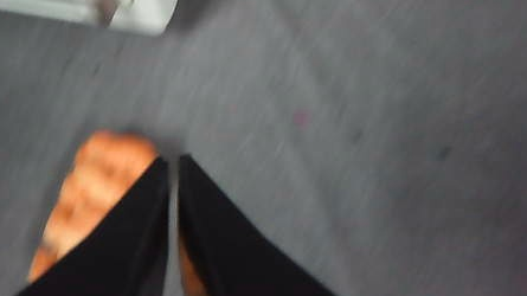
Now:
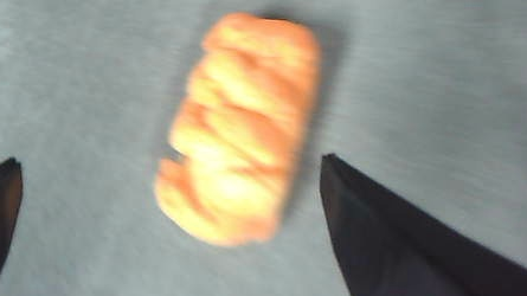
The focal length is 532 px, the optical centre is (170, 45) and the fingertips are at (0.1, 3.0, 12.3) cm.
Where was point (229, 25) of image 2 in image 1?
[95, 141]
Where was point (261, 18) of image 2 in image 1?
[119, 134]
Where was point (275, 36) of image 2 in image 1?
[129, 147]
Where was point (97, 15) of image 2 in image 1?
out of view
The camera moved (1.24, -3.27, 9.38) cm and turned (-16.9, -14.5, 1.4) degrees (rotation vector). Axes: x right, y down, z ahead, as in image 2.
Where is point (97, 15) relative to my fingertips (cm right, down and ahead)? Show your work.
Same point in image 1: out of view, so can't triangulate
Estimated depth ≈ 33.3 cm
Right of the camera = (x - centre x) * depth / focal length = (97 - 170) * 33.3 / 532 = -4.6 cm
Down from the camera = (y - centre y) * depth / focal length = (15 - 45) * 33.3 / 532 = -1.9 cm
From the fingertips = (right, down, depth) - fingertips = (-4.6, -1.9, 33.3) - (0.1, 3.0, 12.3) = (-4.7, -4.9, 21.0) cm
If I closed now, would that point be between the fingertips? no
